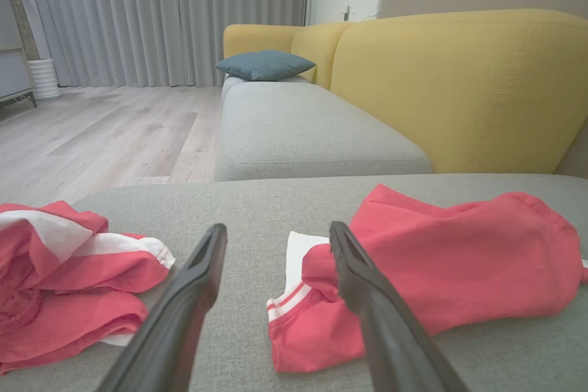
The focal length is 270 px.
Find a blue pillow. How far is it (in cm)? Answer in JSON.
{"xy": [265, 65], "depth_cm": 157.2}
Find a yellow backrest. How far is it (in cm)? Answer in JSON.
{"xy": [461, 92], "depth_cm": 63.9}
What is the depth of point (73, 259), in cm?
23.4
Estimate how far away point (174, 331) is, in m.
0.063
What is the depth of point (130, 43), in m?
3.085
